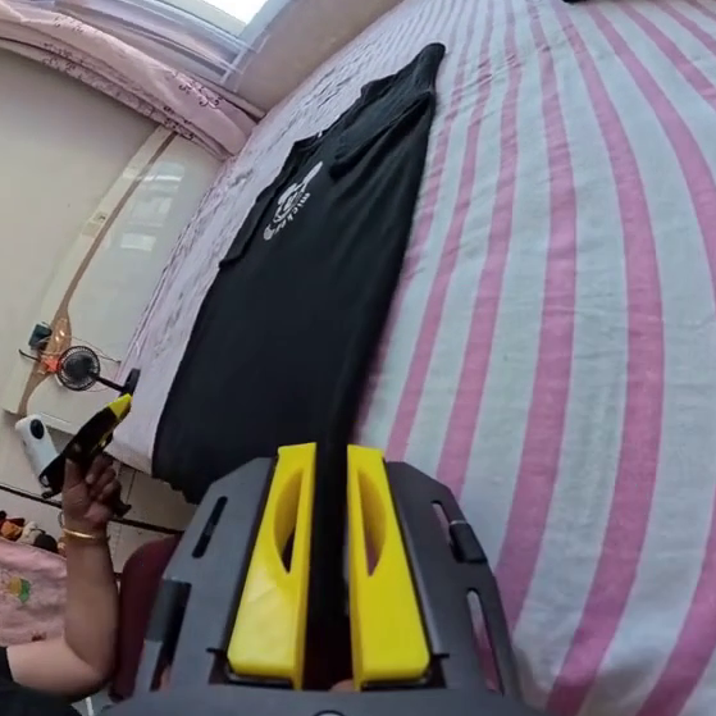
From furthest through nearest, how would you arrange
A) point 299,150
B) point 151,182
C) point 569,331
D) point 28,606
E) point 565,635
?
point 151,182
point 28,606
point 299,150
point 569,331
point 565,635

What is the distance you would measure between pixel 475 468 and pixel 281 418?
167 millimetres

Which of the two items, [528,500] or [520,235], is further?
[520,235]

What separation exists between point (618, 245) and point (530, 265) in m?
0.05

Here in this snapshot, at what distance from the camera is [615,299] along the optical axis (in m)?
0.14

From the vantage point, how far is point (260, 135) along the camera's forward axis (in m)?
1.78

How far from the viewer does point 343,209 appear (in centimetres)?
42.1

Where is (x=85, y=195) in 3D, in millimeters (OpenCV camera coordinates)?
(-1643, -1141, 1795)

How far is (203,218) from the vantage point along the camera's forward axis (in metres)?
1.79

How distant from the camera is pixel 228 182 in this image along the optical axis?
176.8 cm

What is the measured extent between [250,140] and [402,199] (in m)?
2.24

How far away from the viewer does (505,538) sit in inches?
5.20

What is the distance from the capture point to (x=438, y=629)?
0.180 ft

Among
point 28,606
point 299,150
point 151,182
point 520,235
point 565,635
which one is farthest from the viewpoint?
point 151,182

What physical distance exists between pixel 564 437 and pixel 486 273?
0.11 m

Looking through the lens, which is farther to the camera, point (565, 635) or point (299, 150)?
point (299, 150)

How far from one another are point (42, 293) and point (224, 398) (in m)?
2.07

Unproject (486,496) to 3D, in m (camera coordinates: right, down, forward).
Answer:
(0.059, 0.059, 0.148)

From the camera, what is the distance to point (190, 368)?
648 mm

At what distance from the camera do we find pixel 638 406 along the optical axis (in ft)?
0.38

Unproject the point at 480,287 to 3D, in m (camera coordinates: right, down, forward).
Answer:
(0.072, -0.043, 0.208)

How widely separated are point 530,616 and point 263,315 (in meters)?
0.41

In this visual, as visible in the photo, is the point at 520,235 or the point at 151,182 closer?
the point at 520,235
